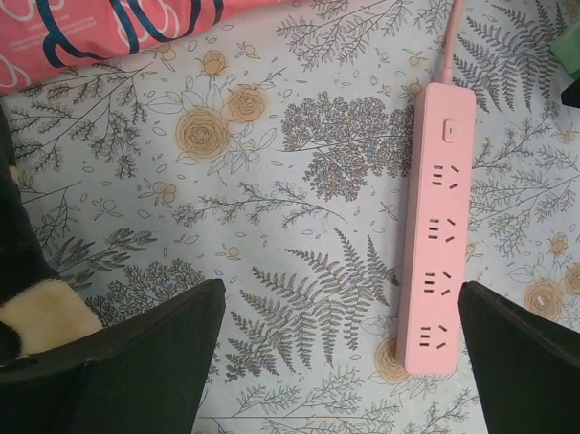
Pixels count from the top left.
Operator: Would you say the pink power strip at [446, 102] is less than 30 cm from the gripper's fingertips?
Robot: Yes
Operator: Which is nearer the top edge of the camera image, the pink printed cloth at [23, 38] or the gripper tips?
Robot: The pink printed cloth at [23, 38] is nearer the top of the camera image than the gripper tips.
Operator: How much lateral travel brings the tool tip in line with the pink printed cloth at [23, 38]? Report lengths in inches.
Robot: Approximately 7.6 in left.
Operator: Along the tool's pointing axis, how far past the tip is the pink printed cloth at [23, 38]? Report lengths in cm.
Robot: Close to 16.6 cm.
